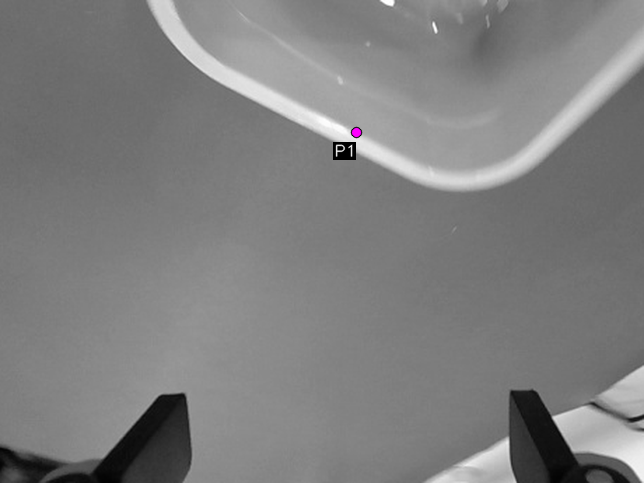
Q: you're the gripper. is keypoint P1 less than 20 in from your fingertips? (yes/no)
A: Yes.
